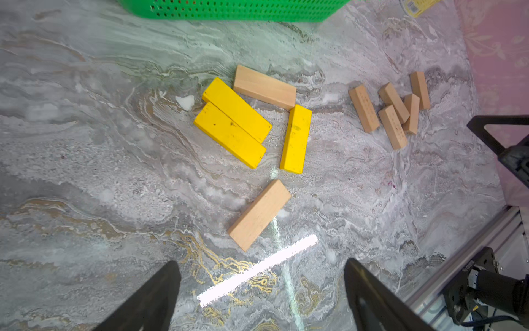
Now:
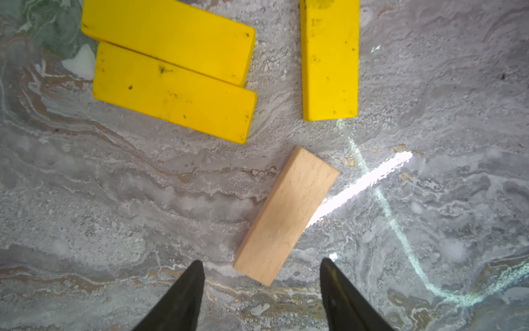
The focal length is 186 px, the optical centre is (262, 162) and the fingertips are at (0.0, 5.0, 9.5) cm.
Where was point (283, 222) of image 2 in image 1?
[259, 217]
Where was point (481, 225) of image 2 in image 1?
[342, 244]
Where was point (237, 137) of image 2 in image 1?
[254, 164]
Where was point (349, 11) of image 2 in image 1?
[305, 134]
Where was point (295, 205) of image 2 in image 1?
[268, 208]
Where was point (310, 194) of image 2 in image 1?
[275, 205]
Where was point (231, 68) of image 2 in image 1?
[259, 135]
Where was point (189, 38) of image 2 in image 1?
[247, 117]
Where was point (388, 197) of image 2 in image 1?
[307, 218]
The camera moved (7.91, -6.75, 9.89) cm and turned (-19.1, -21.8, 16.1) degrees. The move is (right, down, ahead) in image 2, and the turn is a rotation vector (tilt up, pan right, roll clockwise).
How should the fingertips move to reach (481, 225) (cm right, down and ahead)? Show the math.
In image 1: (342, 244)
Lens distortion: small, but non-square pixels can throw off triangulation
Estimated depth ≈ 13.9 cm
Right of the camera ≈ 16.5 cm
Down from the camera ≈ 4.4 cm
Offset = (right, down, depth) − fingertips = (16.5, 4.4, 13.9) − (0.0, 5.0, 9.5) = (16.5, -0.6, 4.4) cm
Between the fingers? no
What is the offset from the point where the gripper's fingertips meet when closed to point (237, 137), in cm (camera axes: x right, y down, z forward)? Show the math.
In image 1: (254, 164)
Lens distortion: small
With the camera's turn undone = (254, 164) rotated by (19.1, 21.8, -16.1) degrees = (320, 90)
Parallax in x = 320 − 237 = 83 px
Pixels from centre = 320 − 262 = 58 px
Depth = (focal length × move right − pixels from centre × move ahead) ÷ parallax = (186 × 7.91 − 58 × 9.89) ÷ 83 = (1471.26 − 573.62) ÷ 83 = 897.64 ÷ 83 = 10.8 cm
Right of the camera = (x − centre x) × depth ÷ focal length = (237 − 262) × 10.8 ÷ 186 = -1.5 cm
Down from the camera = (y − centre y) × depth ÷ focal length = (137 − 162) × 10.8 ÷ 186 = -1.5 cm
Offset = (right, down, depth) − fingertips = (-1.5, -1.5, 10.8) − (0.0, 5.0, 9.5) = (-1.5, -6.5, 1.3) cm
Between the fingers? no
